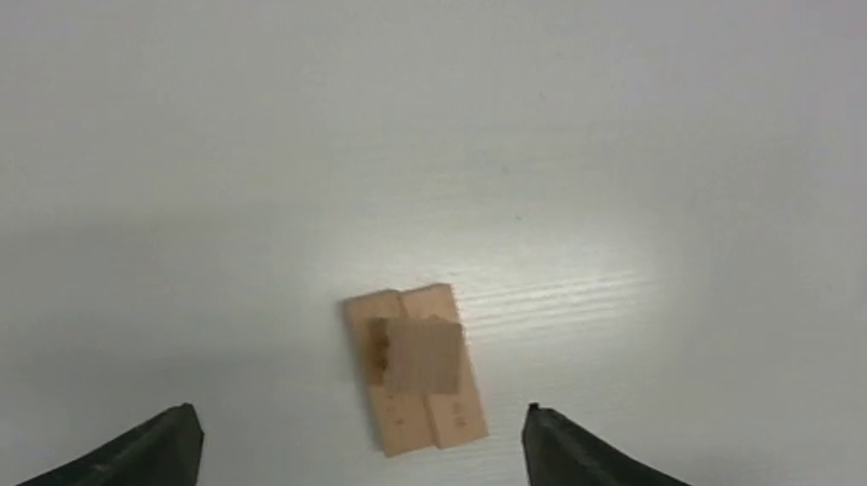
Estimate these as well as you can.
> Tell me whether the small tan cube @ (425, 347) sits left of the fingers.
no
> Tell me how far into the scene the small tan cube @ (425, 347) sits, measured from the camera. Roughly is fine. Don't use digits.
two hundred eighty-nine millimetres
